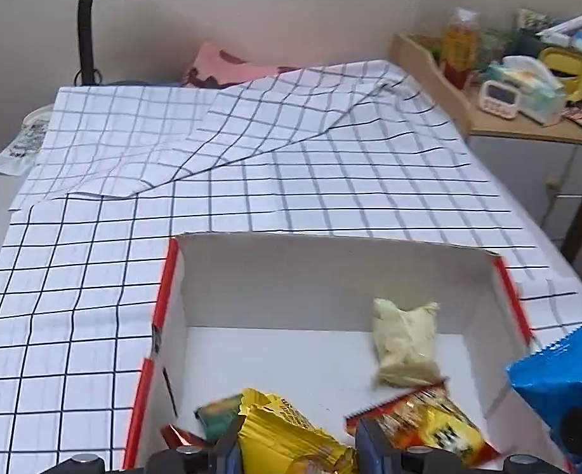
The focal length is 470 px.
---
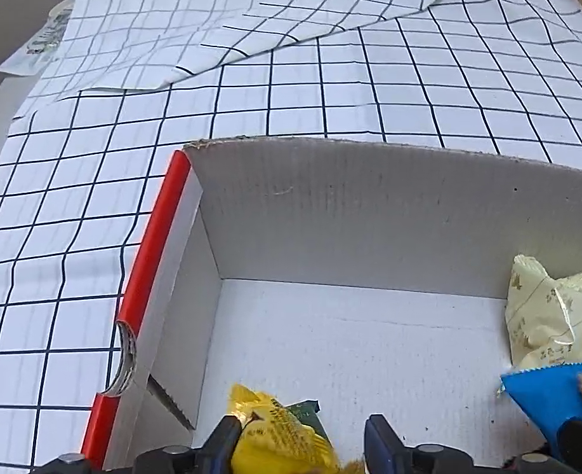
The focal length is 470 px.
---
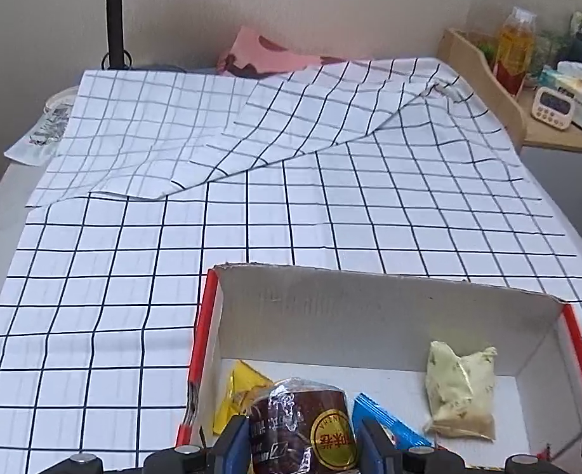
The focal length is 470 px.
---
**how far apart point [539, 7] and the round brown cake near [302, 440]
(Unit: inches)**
42.2in

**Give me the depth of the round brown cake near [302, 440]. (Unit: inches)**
5.1in

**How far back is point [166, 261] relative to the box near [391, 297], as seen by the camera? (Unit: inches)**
5.5in

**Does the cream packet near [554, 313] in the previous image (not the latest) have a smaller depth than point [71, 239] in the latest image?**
yes

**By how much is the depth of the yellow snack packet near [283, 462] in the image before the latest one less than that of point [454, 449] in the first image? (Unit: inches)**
6.6in

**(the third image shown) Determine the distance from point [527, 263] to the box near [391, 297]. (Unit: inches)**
10.9in

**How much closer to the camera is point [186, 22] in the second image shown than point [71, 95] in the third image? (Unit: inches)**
8.3in

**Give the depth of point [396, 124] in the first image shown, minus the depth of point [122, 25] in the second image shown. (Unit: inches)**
9.7in

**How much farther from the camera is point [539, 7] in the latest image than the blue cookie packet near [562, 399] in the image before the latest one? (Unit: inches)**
27.7in

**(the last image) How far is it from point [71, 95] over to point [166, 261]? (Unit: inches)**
18.1in

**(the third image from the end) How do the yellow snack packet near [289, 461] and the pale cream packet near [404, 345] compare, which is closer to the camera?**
the yellow snack packet

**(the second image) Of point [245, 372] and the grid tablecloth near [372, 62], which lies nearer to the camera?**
point [245, 372]

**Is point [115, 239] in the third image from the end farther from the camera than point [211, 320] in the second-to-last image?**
yes

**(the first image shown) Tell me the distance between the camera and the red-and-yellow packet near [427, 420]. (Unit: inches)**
12.1in

